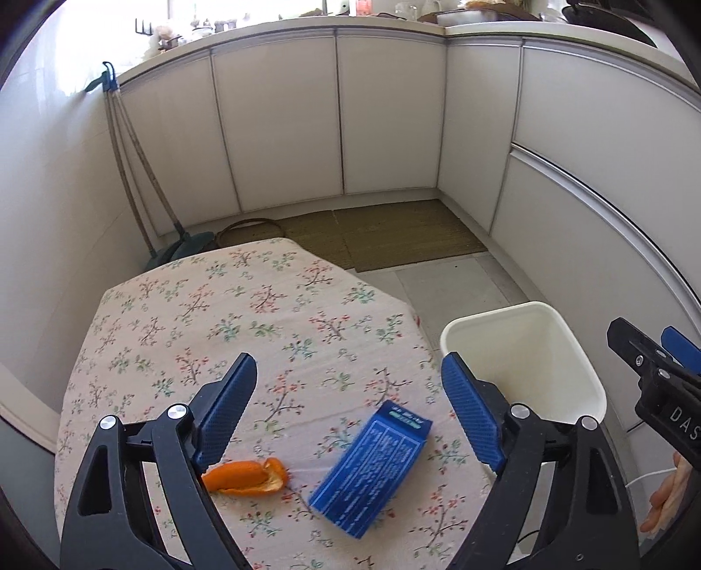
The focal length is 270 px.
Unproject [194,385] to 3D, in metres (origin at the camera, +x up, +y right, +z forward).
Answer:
(-0.128, -0.201, 0.291)

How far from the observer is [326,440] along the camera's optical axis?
9.82 inches

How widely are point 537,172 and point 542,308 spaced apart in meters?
0.403

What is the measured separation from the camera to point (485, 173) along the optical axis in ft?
2.440

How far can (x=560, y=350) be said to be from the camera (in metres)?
0.329

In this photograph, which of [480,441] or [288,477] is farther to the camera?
[288,477]

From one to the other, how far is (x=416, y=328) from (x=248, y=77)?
887mm

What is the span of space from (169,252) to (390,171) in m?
0.890

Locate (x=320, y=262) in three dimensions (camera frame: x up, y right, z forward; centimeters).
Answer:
(4.2, -5.2, 46.8)

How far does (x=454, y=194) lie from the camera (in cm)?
96.9

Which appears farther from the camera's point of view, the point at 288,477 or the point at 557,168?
the point at 557,168

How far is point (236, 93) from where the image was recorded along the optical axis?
26.00 inches

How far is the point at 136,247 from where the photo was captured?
0.746 m

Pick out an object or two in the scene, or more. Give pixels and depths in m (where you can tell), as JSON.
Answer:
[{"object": "blue carton", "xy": [373, 468], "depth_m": 0.194}, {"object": "broom", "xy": [155, 182], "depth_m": 0.612}, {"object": "floral-cloth table", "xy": [210, 316], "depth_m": 0.366}, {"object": "orange peel", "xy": [248, 478], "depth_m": 0.201}, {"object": "white bin", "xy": [583, 373]}]

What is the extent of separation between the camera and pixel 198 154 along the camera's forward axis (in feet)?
2.508

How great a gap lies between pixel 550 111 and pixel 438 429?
2.304 ft

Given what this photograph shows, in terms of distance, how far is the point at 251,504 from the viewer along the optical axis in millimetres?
193

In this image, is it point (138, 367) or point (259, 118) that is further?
point (259, 118)
